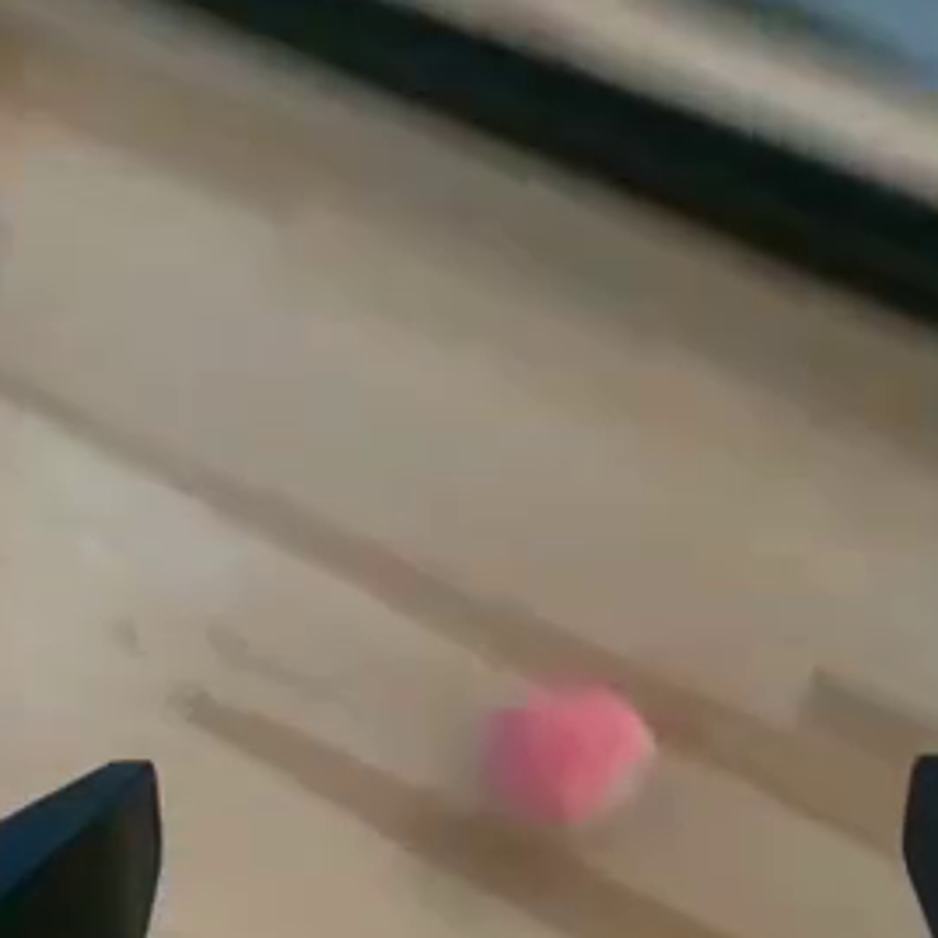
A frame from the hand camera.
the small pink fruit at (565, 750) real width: 34 mm.
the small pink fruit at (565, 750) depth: 227 mm.
